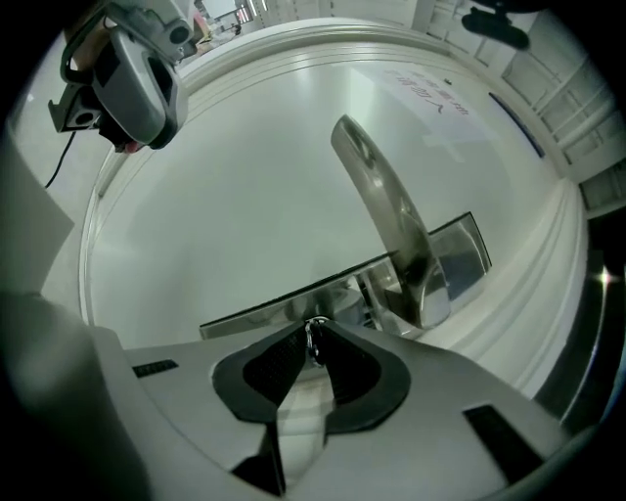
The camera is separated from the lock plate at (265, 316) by 13 cm.
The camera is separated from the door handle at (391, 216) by 7 cm.
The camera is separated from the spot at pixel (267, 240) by 15 cm.
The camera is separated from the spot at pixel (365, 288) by 12 cm.
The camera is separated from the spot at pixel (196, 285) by 15 cm.
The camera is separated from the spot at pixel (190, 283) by 15 cm.
